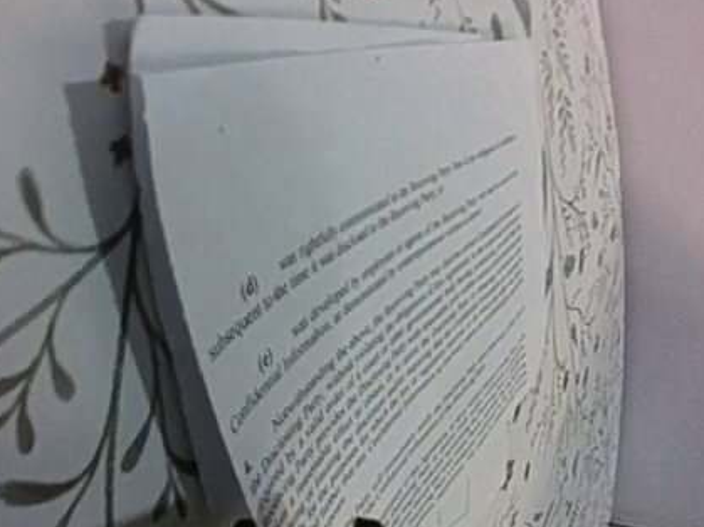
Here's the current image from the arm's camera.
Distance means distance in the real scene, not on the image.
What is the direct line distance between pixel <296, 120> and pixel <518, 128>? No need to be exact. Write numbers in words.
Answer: One hundred thirty-five millimetres.
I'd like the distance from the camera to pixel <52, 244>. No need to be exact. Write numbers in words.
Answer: Sixty-nine millimetres.
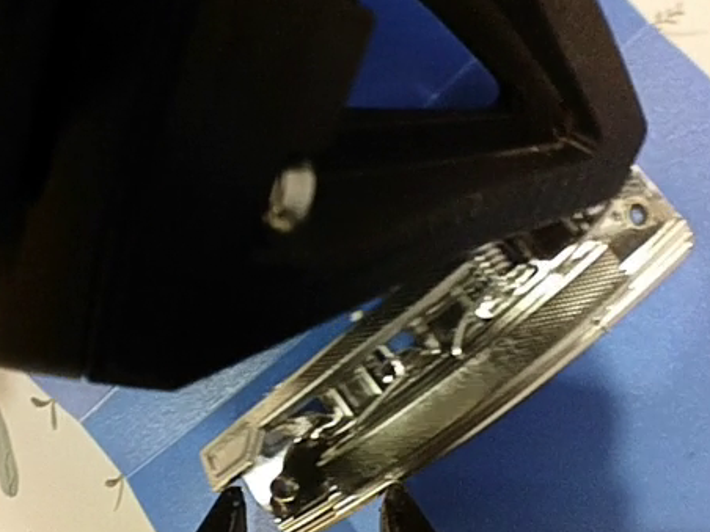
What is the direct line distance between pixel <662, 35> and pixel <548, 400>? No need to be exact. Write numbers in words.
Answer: Seventy-seven millimetres.
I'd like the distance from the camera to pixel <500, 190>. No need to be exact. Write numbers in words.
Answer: Sixty-five millimetres.
